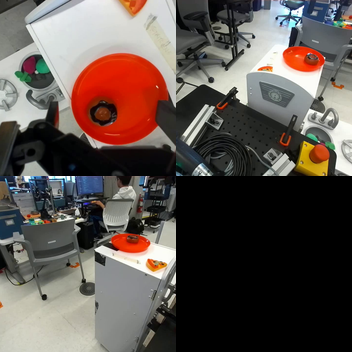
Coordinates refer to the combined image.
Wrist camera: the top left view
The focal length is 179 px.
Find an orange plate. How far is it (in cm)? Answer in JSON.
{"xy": [132, 81], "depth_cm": 35.3}
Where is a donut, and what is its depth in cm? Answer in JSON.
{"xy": [103, 113], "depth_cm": 34.5}
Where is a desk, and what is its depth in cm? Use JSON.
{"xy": [88, 34], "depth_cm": 33.9}
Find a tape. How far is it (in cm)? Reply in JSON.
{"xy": [164, 45], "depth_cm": 33.8}
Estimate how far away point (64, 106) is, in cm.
77.0
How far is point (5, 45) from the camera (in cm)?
115.1
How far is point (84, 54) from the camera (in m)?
0.35
